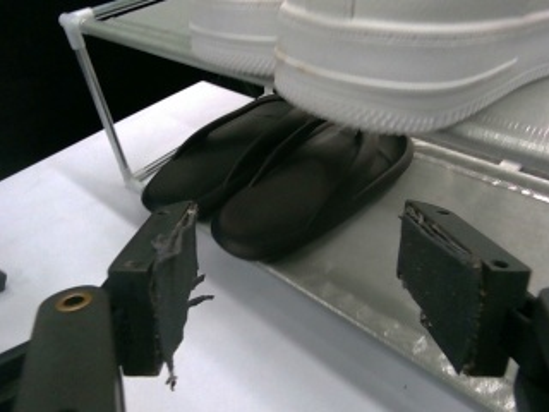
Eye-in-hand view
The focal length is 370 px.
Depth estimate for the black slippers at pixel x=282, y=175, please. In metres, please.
0.385 metres
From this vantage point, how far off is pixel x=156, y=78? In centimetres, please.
129.2 centimetres
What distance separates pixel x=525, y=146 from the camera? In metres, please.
0.151 metres
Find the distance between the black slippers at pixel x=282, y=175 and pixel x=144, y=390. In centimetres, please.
22.7 centimetres
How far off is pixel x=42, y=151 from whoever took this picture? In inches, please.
46.6 inches
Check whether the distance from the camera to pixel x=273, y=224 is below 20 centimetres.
no
